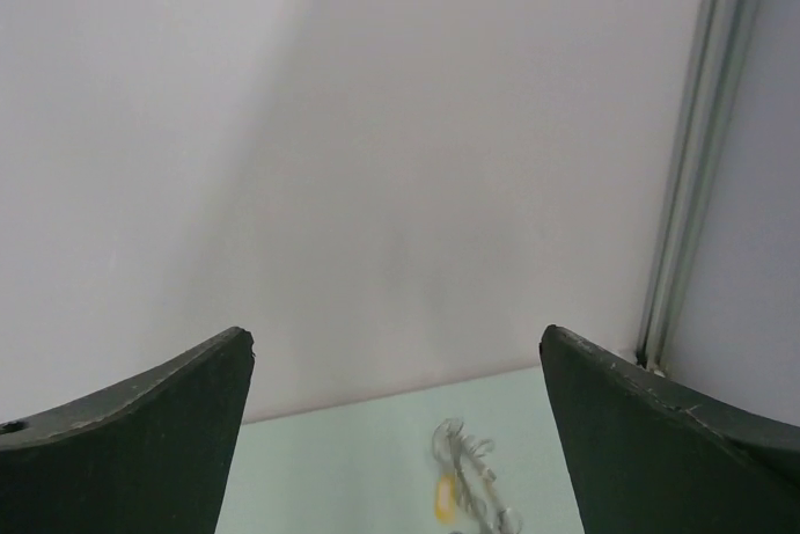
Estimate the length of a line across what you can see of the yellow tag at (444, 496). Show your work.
Real size ≈ 5.1 cm
Edges: (444, 475), (444, 522)
Apparent size = 522 − 475 = 47 px
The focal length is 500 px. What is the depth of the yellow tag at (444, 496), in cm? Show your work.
Distance from the camera = focal length × real size ÷ apparent size = 500 × 5.1 ÷ 47 = 54.3 cm
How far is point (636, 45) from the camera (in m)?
0.46
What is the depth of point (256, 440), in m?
0.67
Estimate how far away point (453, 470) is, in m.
0.59
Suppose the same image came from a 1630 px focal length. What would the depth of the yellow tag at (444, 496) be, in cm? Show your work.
Distance from the camera = focal length × real size ÷ apparent size = 1630 × 5.1 ÷ 47 = 176.9 cm
